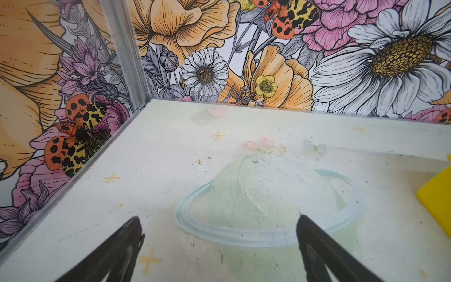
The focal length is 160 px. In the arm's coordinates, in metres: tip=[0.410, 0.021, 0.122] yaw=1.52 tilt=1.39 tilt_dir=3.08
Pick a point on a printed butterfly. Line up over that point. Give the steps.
Printed butterfly: pixel (64, 154)
Spot straight below the gripper: below the picture
Offset right in the picture: about -0.272 m
Offset up in the picture: about 0.165 m
Picture right, in the arm's axes = (cos(yaw), sin(yaw)) = (cos(1.52), sin(1.52)) = (0.051, 0.999)
Picture up, in the arm's axes = (-sin(yaw), cos(yaw)) = (-0.999, 0.051)
Move = offset right * picture right + offset up * picture up = -0.272 * (0.051, 0.999) + 0.165 * (-0.999, 0.051) = (-0.179, -0.263) m
Goal = tip + move = (0.410, 0.021) + (-0.179, -0.263) = (0.231, -0.242) m
Length of the move = sqrt((-0.179)^2 + (-0.263)^2) = 0.318 m
Lined up before moving (within 0.02 m)? 0.318 >= 0.02, so no
